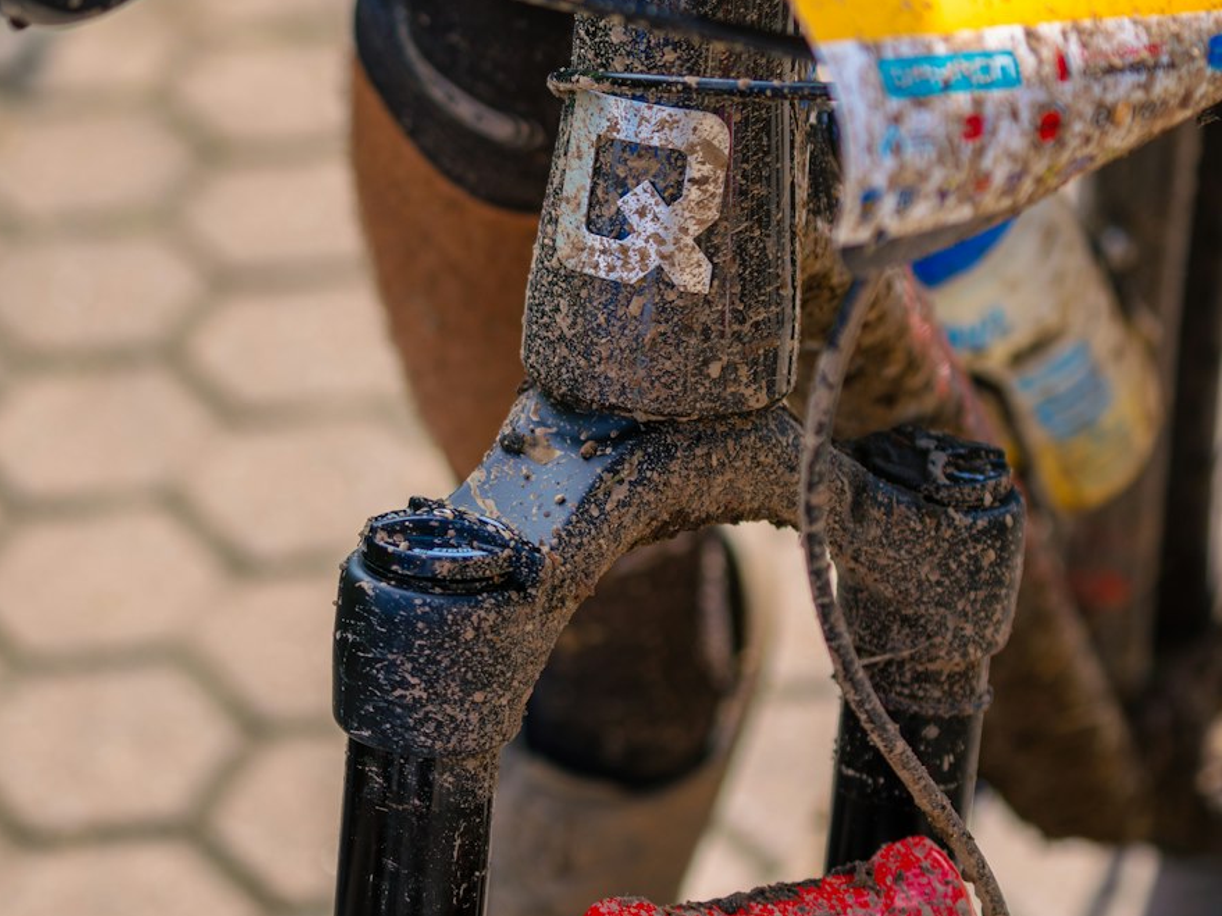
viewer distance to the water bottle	1.365 m.
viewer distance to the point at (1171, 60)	0.894 m.
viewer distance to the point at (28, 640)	1.898 m.
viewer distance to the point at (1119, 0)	0.891 m.
